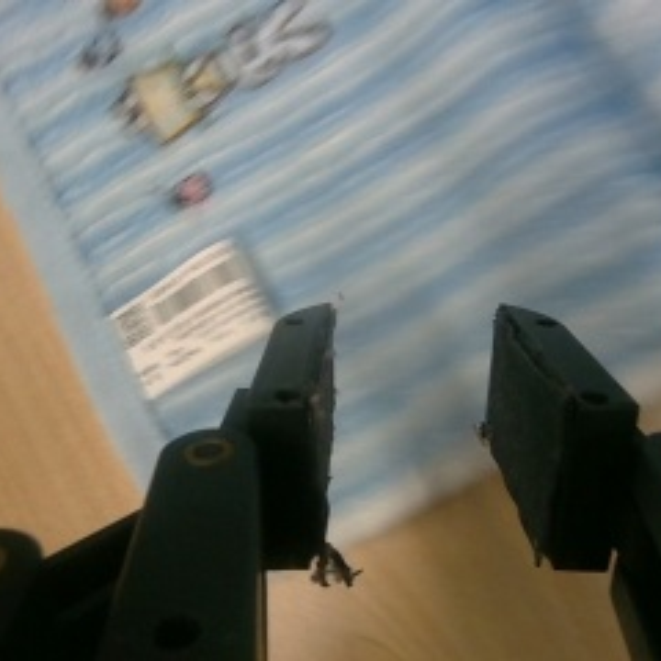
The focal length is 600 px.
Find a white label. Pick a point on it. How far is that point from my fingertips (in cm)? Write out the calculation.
Where the fingertips would meet: pixel (401, 365), depth ≈ 11.2 cm
White label: pixel (185, 323), depth ≈ 16.1 cm
Ahead = object depth - fingertip depth = 16.1 - 11.2 = 4.9 cm
Right of the fingertips ≈ -5.4 cm
Down from the fingertips ≈ -0.8 cm
Straight-line distance = √(ahead² + right² + down²) = √(4.9² + (-5.4)² + (-0.8)²) = 7.3 cm
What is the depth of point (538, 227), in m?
0.155
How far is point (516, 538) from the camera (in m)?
0.150
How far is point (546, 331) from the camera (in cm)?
9.2
